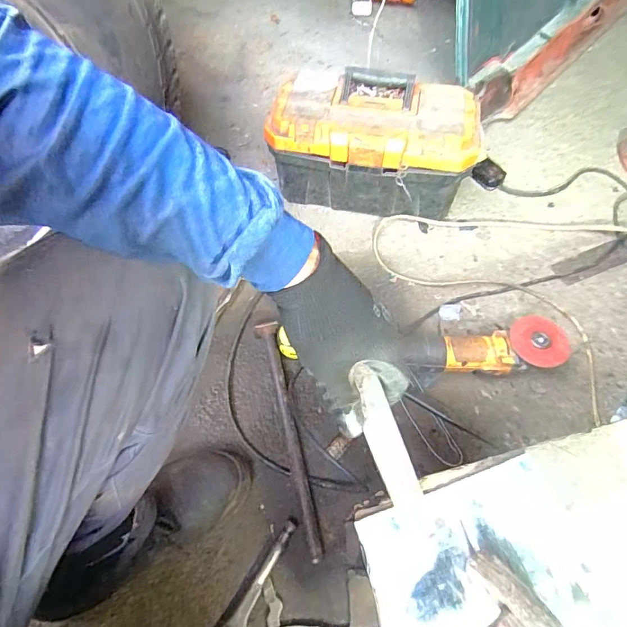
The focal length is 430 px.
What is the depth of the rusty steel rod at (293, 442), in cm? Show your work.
Endpoints: (265, 322), (315, 564)
Real span ≈ 38.5 cm
Span in pixels = √((315 − 265)² + (564 − 322)²) = 247 px
Distance = focal length × real span / span in pixels = 430 × 38.5 / 247 = 67.0 cm
